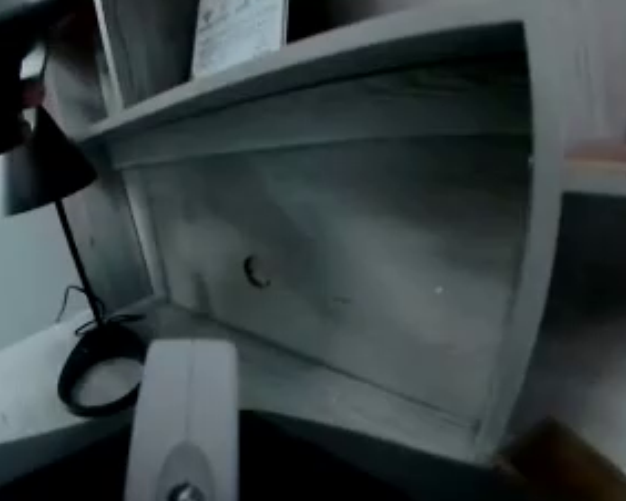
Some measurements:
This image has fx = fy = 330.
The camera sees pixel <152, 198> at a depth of 527 mm.
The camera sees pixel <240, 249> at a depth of 455 mm.
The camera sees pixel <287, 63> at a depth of 170 mm.
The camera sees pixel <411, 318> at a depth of 348 mm.
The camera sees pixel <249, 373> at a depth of 424 mm.
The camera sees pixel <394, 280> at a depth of 346 mm.
